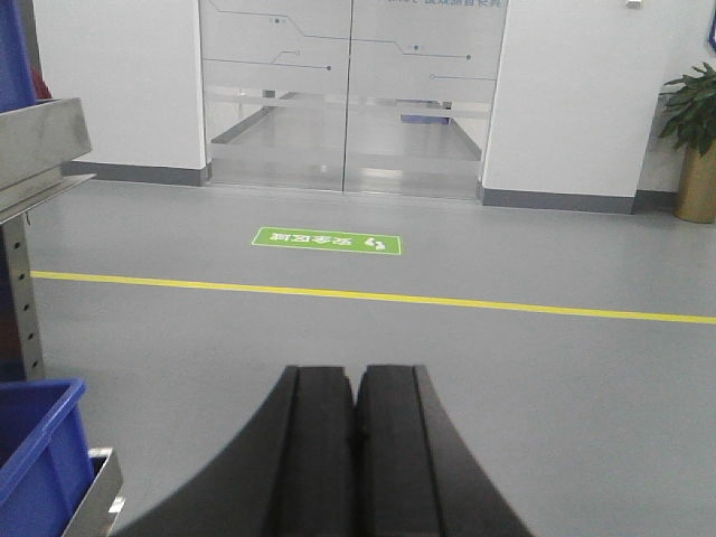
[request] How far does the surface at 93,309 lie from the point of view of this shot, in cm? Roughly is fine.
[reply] About 205 cm from the camera.
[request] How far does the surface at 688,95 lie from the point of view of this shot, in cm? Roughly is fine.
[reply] About 331 cm from the camera.
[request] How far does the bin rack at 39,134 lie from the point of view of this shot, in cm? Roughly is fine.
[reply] About 65 cm from the camera.
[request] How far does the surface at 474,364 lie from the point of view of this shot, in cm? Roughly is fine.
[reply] About 184 cm from the camera.
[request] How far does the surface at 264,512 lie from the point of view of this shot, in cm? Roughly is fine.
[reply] About 8 cm from the camera.
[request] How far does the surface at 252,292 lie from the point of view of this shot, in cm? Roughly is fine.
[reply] About 226 cm from the camera.
